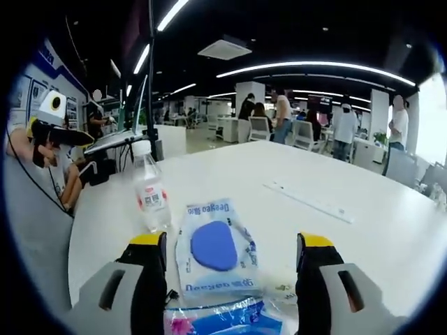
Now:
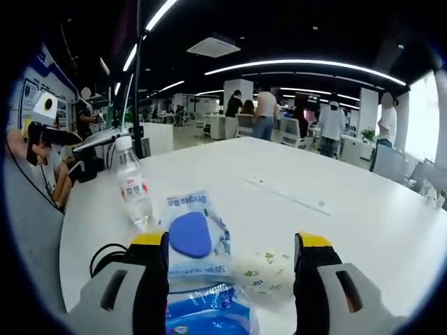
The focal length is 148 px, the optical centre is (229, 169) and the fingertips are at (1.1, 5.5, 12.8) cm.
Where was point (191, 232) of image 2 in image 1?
[215, 243]
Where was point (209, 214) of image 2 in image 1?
[232, 223]
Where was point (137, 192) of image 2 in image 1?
[157, 201]
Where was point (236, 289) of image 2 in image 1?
[265, 302]
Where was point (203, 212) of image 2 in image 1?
[226, 221]
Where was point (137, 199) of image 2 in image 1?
[156, 208]
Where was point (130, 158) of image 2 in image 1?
[149, 163]
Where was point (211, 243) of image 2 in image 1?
[236, 255]
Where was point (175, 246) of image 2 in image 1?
[198, 258]
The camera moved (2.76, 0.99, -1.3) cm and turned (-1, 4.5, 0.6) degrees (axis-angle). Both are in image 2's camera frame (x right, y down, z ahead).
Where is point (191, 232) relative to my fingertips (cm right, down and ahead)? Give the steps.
In image 1: (215, 243)
Lens distortion: too large to triangulate
Estimated depth ≈ 24.2 cm
Right of the camera ≈ -6.9 cm
Down from the camera ≈ 11.3 cm
From the fingertips = (right, down, depth) - fingertips = (-6.9, 11.3, 24.2) - (1.1, 5.5, 12.8) = (-8.0, 5.8, 11.4) cm
Between the fingers? no
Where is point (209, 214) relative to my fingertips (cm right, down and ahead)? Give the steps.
In image 1: (232, 223)
Lens distortion: too large to triangulate
Estimated depth ≈ 29.4 cm
Right of the camera ≈ -4.3 cm
Down from the camera ≈ 9.3 cm
From the fingertips = (right, down, depth) - fingertips = (-4.3, 9.3, 29.4) - (1.1, 5.5, 12.8) = (-5.4, 3.8, 16.6) cm
Between the fingers? no
